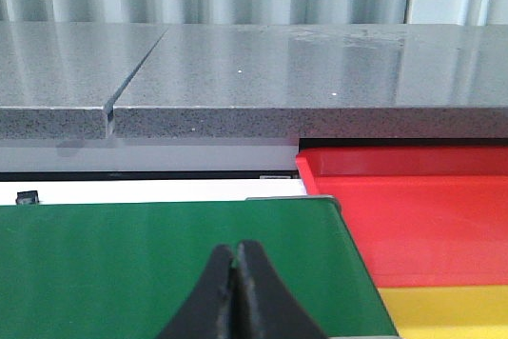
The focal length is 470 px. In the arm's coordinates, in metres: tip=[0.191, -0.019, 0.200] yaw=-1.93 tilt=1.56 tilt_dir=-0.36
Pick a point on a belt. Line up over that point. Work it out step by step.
Belt: pixel (123, 257)
Spot straight below the gripper: below the picture
Error right in the picture ~ -0.080 m
Error up in the picture ~ 0.173 m
Picture right, in the arm's axes = (cos(yaw), sin(yaw)) = (cos(-1.93), sin(-1.93)) = (-0.352, -0.936)
Picture up, in the arm's axes = (-sin(yaw), cos(yaw)) = (0.936, -0.352)
Move = error right * picture right + error up * picture up = -0.080 * (-0.352, -0.936) + 0.173 * (0.936, -0.352) = (0.190, 0.014) m
New position = tip + move = (0.191, -0.019) + (0.190, 0.014) = (0.381, -0.005) m
Length of the move = sqrt(0.190**2 + 0.014**2) = 0.191 m
Lined up to begin with (within 0.02 m)? 0.191 >= 0.02, so no
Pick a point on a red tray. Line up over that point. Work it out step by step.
Red tray: pixel (426, 211)
Spot straight below the gripper: below the picture
Error right in the picture ~ 0.197 m
Error up in the picture ~ 0.345 m
Picture right, in the arm's axes = (cos(yaw), sin(yaw)) = (cos(-1.93), sin(-1.93)) = (-0.352, -0.936)
Picture up, in the arm's axes = (-sin(yaw), cos(yaw)) = (0.936, -0.352)
Move = error right * picture right + error up * picture up = 0.197 * (-0.352, -0.936) + 0.345 * (0.936, -0.352) = (0.254, -0.306) m
New position = tip + move = (0.191, -0.019) + (0.254, -0.306) = (0.445, -0.325) m
Length of the move = sqrt(0.254**2 + (-0.306)**2) = 0.398 m
Lined up to begin with (within 0.02 m)? 0.398 >= 0.02, so no
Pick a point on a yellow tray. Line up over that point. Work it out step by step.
Yellow tray: pixel (475, 325)
Spot straight below the gripper: below the picture
Error right in the picture ~ 0.172 m
Error up in the picture ~ 0.182 m
Picture right, in the arm's axes = (cos(yaw), sin(yaw)) = (cos(-1.93), sin(-1.93)) = (-0.352, -0.936)
Picture up, in the arm's axes = (-sin(yaw), cos(yaw)) = (0.936, -0.352)
Move = error right * picture right + error up * picture up = 0.172 * (-0.352, -0.936) + 0.182 * (0.936, -0.352) = (0.110, -0.225) m
New position = tip + move = (0.191, -0.019) + (0.110, -0.225) = (0.301, -0.244) m
Length of the move = sqrt(0.110**2 + (-0.225)**2) = 0.250 m
Lined up to begin with (within 0.02 m)? 0.250 >= 0.02, so no
